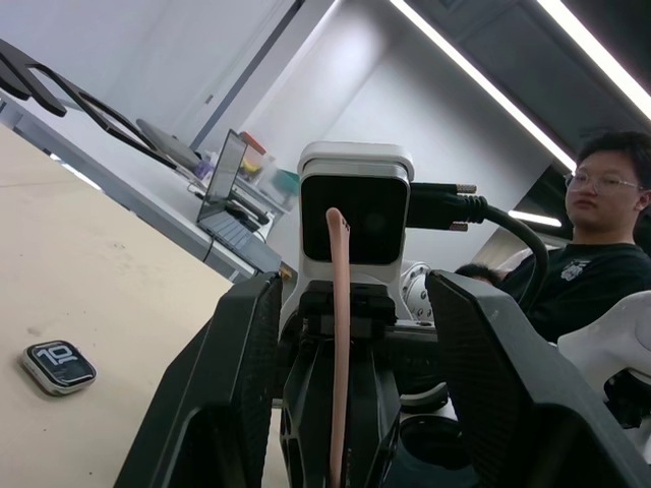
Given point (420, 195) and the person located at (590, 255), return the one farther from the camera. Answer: the person located at (590, 255)
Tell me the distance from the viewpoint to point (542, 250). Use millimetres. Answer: 179 millimetres
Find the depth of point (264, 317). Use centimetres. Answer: 7.9 centimetres
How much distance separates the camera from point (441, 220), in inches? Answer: 6.2 inches
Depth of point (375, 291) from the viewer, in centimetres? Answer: 15.4 centimetres
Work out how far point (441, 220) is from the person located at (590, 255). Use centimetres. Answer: 90.4 centimetres
